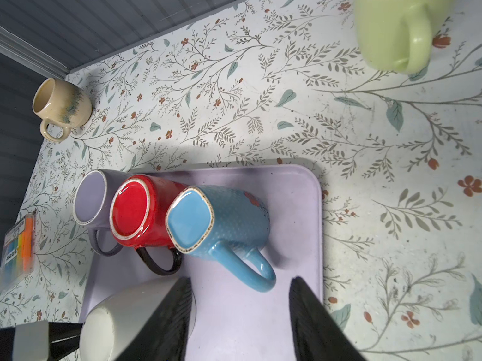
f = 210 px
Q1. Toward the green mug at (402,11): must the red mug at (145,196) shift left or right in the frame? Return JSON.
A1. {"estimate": "right"}

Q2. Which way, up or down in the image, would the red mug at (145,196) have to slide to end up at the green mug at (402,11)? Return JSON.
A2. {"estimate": "up"}

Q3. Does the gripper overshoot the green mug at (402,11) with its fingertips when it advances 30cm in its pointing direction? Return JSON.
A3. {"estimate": true}

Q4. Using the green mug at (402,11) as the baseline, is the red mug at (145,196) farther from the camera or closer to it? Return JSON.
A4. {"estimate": "farther"}

